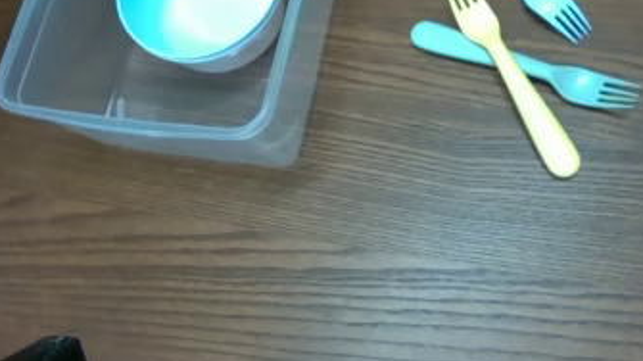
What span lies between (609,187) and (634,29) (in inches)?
4.53

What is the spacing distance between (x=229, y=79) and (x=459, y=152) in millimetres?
183

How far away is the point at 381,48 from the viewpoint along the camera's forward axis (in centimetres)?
45.2

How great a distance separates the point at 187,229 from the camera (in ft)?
1.482

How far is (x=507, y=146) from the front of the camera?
40.9cm

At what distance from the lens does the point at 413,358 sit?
1.278 feet

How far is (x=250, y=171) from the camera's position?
452mm

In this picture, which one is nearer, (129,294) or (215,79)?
(129,294)

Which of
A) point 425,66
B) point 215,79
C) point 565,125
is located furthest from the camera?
point 215,79

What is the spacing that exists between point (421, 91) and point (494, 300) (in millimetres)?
151

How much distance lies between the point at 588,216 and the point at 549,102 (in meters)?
0.081

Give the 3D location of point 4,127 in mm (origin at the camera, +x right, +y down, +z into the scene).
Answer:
(-251, -43, 514)

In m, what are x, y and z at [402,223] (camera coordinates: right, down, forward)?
(0.054, 0.028, 0.413)

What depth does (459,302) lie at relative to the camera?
1.283 feet

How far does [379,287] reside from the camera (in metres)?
0.407

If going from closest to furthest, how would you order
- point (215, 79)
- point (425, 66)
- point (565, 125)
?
point (565, 125)
point (425, 66)
point (215, 79)

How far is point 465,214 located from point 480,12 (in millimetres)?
142

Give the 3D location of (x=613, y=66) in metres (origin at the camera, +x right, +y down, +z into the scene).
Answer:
(0.199, -0.078, 0.405)

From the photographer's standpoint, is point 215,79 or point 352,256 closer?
point 352,256

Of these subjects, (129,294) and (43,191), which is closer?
(129,294)

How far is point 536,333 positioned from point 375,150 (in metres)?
0.158

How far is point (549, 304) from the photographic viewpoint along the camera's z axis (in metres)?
0.377

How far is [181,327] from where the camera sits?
433 mm
